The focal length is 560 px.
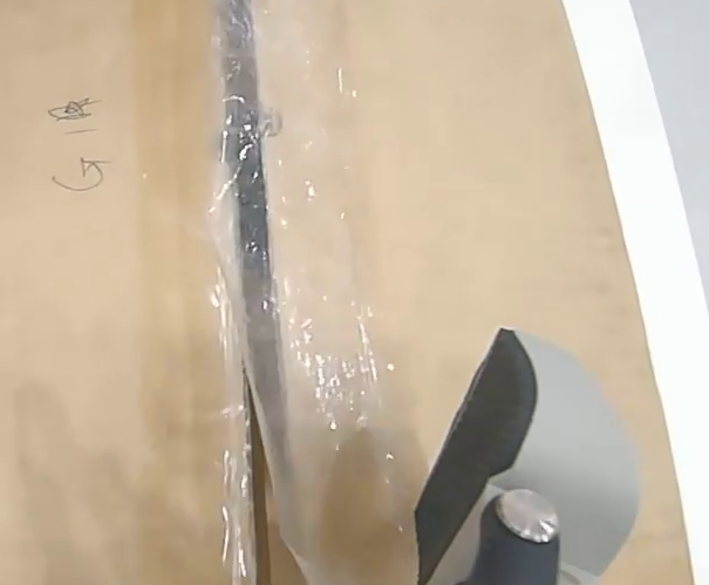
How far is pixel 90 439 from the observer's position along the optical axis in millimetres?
147

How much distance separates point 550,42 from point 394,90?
0.064 meters

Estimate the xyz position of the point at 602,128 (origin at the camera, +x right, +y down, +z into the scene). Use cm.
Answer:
(16.7, -10.8, 43.9)

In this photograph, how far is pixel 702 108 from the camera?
4.029 ft

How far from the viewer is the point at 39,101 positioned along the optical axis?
0.585 ft

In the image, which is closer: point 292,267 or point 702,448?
point 292,267

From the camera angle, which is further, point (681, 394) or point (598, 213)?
point (681, 394)

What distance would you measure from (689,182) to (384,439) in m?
1.198

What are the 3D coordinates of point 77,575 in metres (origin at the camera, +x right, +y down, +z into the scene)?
(-0.073, 0.077, 0.137)

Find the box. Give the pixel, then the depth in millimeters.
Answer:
[33, 45], 185 millimeters

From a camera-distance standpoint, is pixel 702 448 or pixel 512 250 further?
pixel 702 448

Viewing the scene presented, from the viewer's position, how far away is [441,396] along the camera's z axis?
0.170 metres

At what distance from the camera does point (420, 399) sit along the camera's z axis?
6.61 inches

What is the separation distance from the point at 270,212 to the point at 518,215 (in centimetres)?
8.0

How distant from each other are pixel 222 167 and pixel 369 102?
0.056 m

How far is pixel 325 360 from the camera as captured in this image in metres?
0.163

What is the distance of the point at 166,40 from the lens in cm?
18.7

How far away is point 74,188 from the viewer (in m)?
0.170
